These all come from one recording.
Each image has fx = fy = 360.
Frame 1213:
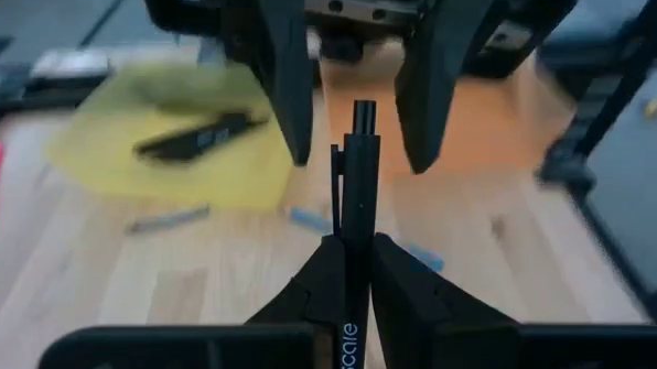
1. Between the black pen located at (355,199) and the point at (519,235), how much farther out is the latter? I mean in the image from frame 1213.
25.0 centimeters
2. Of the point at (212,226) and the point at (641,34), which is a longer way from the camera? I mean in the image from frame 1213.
the point at (641,34)
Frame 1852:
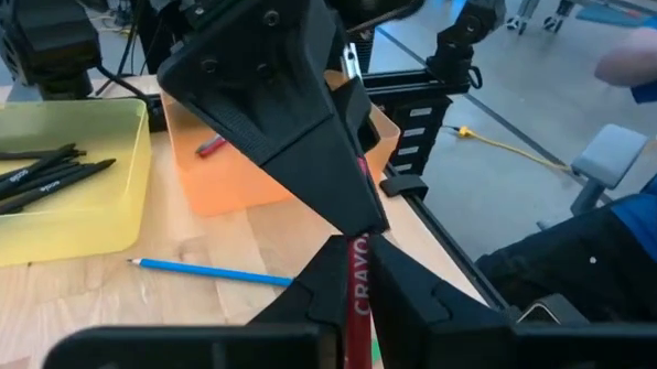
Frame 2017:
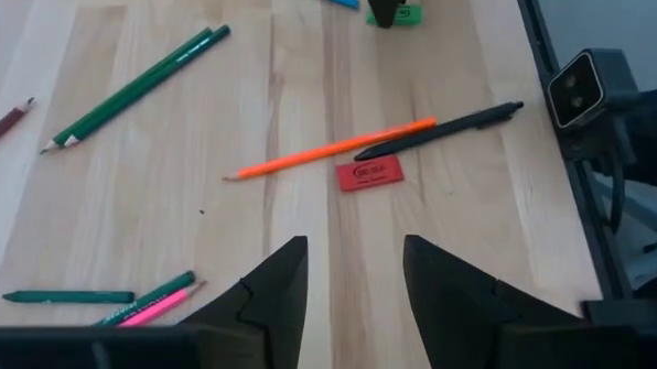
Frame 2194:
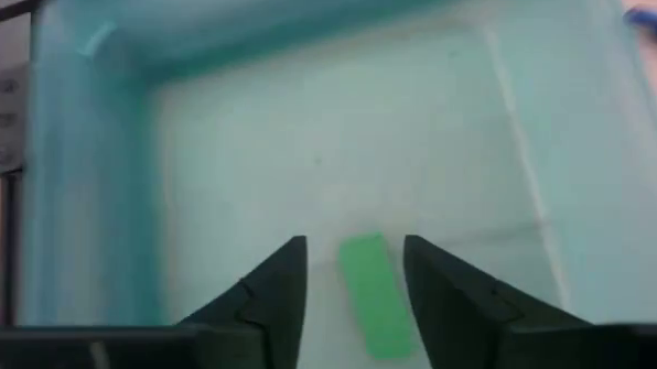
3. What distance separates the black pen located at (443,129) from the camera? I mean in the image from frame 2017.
28.2 centimeters
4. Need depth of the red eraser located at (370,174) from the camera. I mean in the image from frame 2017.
26.8 centimeters
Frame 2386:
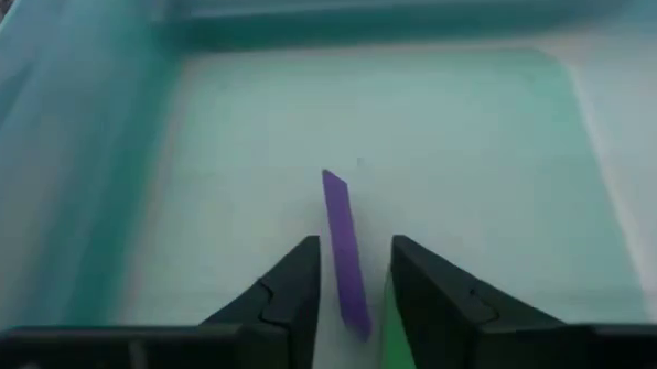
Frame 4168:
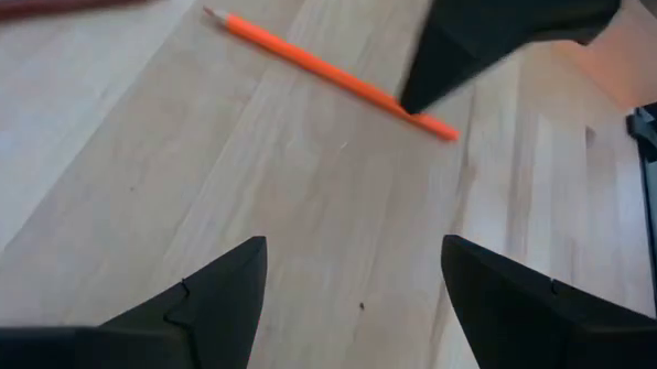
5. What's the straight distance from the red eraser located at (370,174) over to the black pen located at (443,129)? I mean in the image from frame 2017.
7.0 centimeters
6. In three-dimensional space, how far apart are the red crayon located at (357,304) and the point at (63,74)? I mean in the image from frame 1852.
48.5 centimeters
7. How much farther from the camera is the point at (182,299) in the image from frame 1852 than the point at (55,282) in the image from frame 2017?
6.3 centimeters
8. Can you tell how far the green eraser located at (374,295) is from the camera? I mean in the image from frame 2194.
15.1 centimeters
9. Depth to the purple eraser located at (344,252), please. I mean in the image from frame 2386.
12.2 centimeters
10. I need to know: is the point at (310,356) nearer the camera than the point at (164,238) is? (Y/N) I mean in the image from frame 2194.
Y
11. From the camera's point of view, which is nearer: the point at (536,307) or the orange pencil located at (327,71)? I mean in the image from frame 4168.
the point at (536,307)
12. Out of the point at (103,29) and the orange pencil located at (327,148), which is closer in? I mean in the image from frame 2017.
the orange pencil located at (327,148)
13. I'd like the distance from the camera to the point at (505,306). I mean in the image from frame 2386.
6.3 centimeters
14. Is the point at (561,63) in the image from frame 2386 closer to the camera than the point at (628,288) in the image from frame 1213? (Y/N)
Y
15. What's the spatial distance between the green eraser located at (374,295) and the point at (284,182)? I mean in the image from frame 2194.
6.7 centimeters
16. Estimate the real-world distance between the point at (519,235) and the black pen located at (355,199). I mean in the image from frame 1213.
31.2 centimeters
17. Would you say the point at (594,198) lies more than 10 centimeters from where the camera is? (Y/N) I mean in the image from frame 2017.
Y
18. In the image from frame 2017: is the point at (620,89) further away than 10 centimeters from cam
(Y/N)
Y
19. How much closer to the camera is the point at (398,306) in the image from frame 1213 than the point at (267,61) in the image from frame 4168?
11.8 centimeters
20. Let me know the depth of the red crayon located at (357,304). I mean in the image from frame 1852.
9.7 centimeters
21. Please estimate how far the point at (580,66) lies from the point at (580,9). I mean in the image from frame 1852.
105.8 centimeters
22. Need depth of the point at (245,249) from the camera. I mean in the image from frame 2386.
12.7 centimeters
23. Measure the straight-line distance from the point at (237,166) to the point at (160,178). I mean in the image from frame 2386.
3.1 centimeters
